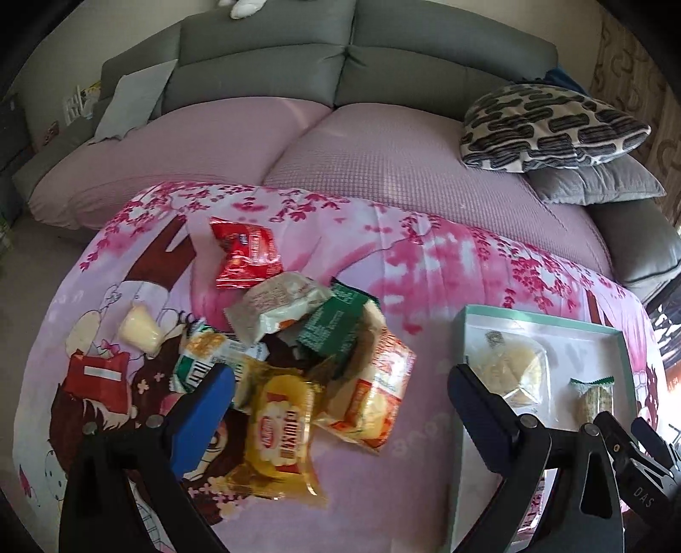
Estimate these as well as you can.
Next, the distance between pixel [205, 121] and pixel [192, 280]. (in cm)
59.9
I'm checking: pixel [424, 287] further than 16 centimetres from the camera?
yes
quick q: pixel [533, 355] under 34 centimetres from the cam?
yes
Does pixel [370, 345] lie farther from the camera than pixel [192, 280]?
no
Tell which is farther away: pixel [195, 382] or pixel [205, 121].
pixel [205, 121]
